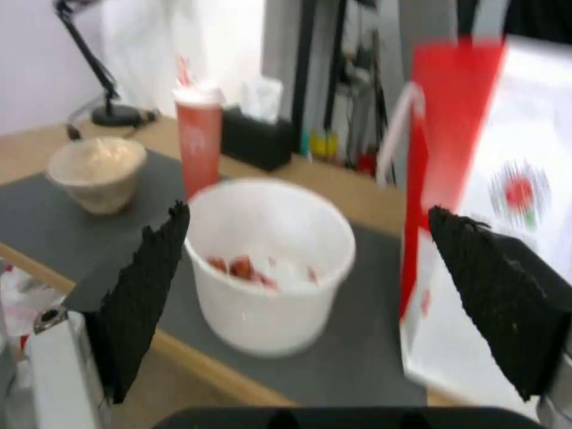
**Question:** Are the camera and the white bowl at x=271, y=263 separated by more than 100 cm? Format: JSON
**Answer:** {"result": false}

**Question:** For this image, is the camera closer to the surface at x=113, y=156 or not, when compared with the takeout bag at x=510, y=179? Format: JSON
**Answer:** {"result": false}

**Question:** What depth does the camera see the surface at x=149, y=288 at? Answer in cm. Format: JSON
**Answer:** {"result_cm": 8.9}

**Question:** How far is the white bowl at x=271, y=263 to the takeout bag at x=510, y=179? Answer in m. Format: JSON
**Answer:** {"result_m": 0.338}

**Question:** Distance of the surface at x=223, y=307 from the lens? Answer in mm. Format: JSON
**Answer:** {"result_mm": 332}

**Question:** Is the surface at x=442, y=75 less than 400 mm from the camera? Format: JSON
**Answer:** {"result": true}

